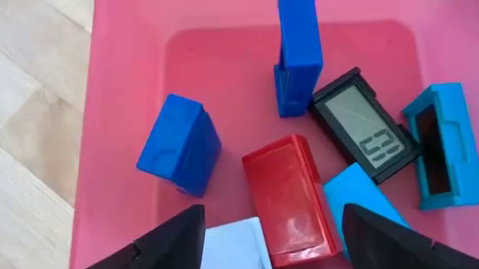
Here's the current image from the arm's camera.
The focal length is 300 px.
Operator: Determine the lateral and vertical displacement of the end effector required to align it with the display at <376, 143> in the gripper's frame. (in inches) Answer in a sentence.
Robot: The planar move that aligns the end effector with the display at <376, 143> is 2.3 inches right and 0.3 inches up.
Operator: For a straight-on approach to the blue block at <183, 145>, what lateral and vertical repositioning does the gripper need first in inches? Answer in a sentence.
Robot: The sideways and vertical offset from the gripper's axis to the blue block at <183, 145> is 1.5 inches left and 0.8 inches up.
Operator: offset fingertips→the red block at <280, 168>, gripper frame, all three axes
(in inches) Answer in a sentence.
Robot: To land the fingertips on the red block at <280, 168>, translate the gripper 0.2 inches right, 0.0 inches up and 1.8 inches forward.
Operator: remaining gripper advance to the display at <376, 143> in inches? Answer in a sentence.
Robot: The gripper's remaining advance to be level with the display at <376, 143> is 2.6 inches.
